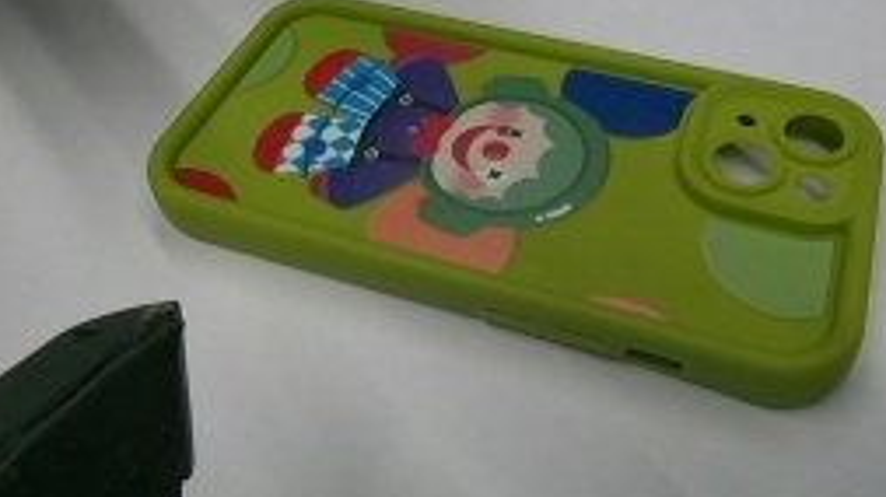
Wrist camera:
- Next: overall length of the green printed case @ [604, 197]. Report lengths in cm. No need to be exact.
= 15
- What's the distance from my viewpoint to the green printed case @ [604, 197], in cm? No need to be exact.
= 16
